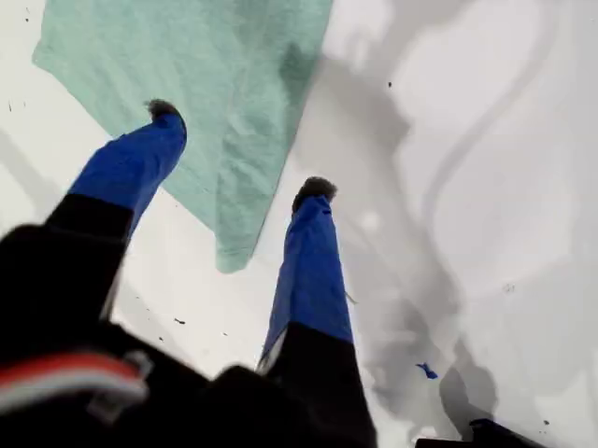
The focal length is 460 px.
Input: What's the distance to point (367,262) from the camera position, in centimetres?
Output: 30.1
Input: If I'm looking through this camera, how far away is point (541,54), in centimetres?
Output: 22.1
Input: Which would the camera see as farther away: point (254,289) or point (472,268)?
Output: point (254,289)
